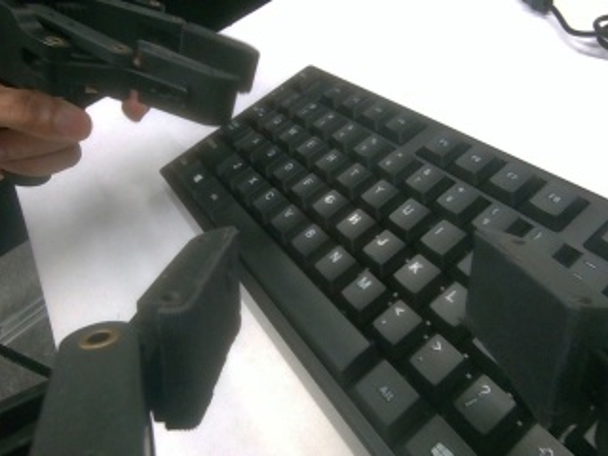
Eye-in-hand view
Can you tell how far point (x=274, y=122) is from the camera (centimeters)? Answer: 25.3 centimeters
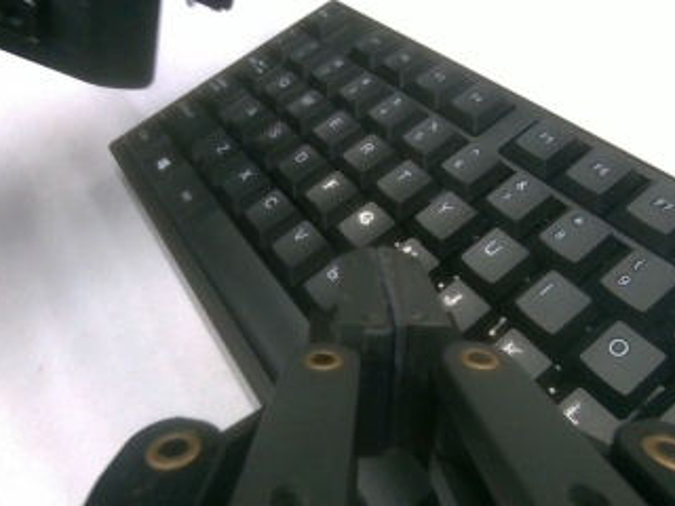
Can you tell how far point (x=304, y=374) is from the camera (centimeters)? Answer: 6.5 centimeters
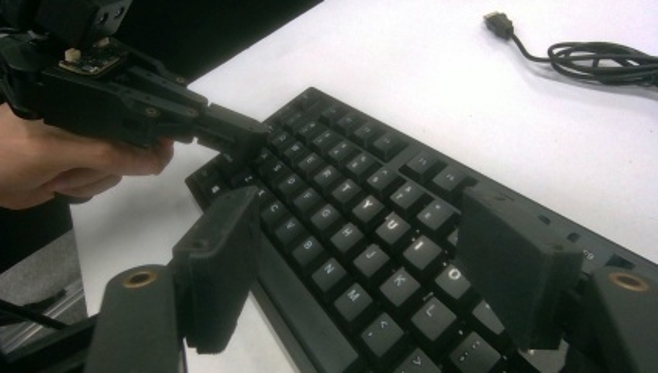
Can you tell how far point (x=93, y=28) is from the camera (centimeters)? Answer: 18.7 centimeters
